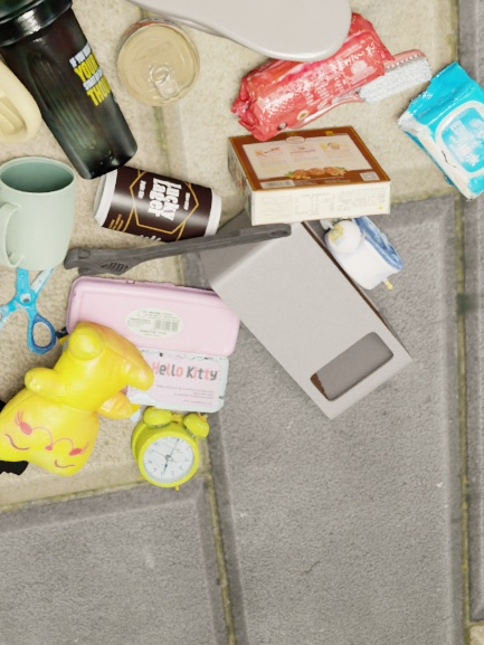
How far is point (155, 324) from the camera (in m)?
1.175
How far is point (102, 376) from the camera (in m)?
1.217
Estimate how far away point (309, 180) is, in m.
1.064
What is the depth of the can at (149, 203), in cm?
112.0
